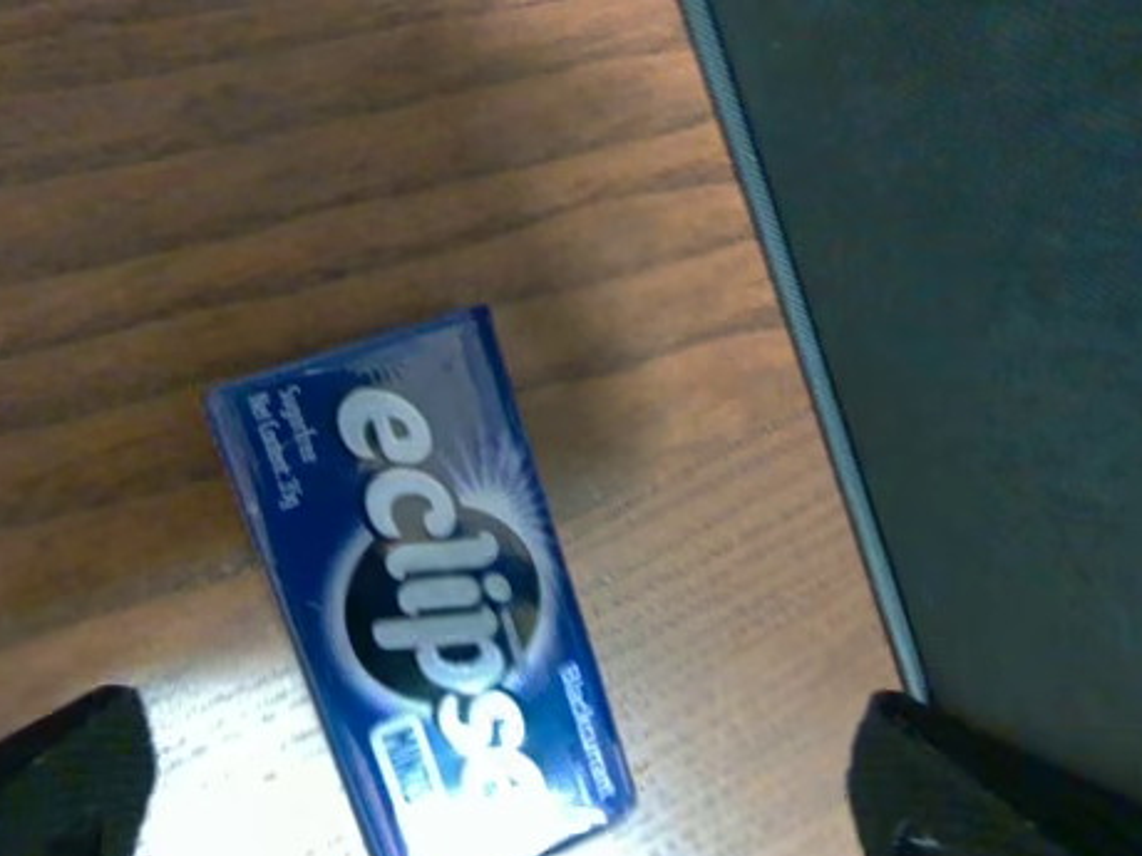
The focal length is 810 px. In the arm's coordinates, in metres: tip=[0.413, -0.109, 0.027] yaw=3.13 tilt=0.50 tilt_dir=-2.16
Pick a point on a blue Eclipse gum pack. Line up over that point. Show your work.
Blue Eclipse gum pack: at (418, 584)
Going straight down, the gripper lands at: (460, 697)
Gap right in the picture ≈ -0.006 m
Gap up in the picture ≈ 0.016 m
Picture right, in the arm's axes = (cos(yaw), sin(yaw)) = (cos(3.13), sin(3.13)) = (-1.000, 0.012)
Picture up, in the arm's axes = (-sin(yaw), cos(yaw)) = (-0.012, -1.000)
Move = gap right × picture right + gap up × picture up = -0.006 × (-1.000, 0.012) + 0.016 × (-0.012, -1.000) = (0.006, -0.016) m
Target = tip + move = (0.413, -0.109) + (0.006, -0.016) = (0.419, -0.125) m
Distance to move = √(0.006² + (-0.016)²) = 0.017 m
Already lined up (within 0.02 m)? 0.017 < 0.02, so yes
